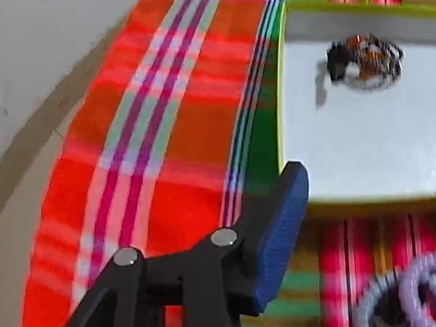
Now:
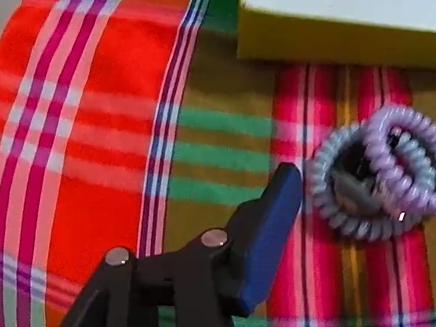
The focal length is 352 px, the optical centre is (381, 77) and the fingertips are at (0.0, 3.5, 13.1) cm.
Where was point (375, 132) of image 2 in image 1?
[408, 287]
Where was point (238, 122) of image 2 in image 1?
[289, 278]
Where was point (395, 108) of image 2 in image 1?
[424, 257]
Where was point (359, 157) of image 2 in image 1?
[396, 312]
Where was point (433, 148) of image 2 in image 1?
out of view
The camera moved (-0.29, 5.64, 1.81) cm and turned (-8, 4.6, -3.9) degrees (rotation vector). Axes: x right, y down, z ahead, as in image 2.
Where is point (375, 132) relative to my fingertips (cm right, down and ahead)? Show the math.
Match in image 1: (408, 287)
Lens distortion: too large to triangulate
Estimated depth ≈ 13.6 cm
Right of the camera = (x - centre x) · depth / focal length = (375 - 381) · 13.6 / 352 = -0.2 cm
Down from the camera = (y - centre y) · depth / focal length = (132 - 77) · 13.6 / 352 = 2.1 cm
Offset = (right, down, depth) - fingertips = (-0.2, 2.1, 13.6) - (0.0, 3.5, 13.1) = (-0.2, -1.4, 0.5) cm
Between the fingers? maybe
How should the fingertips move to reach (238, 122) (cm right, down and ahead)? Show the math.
Match in image 1: (289, 278)
Lens distortion: too large to triangulate
Estimated depth ≈ 14.2 cm
Right of the camera ≈ -6.2 cm
Down from the camera ≈ 1.9 cm
Offset = (right, down, depth) - fingertips = (-6.2, 1.9, 14.2) - (0.0, 3.5, 13.1) = (-6.2, -1.6, 1.1) cm
Between the fingers? no
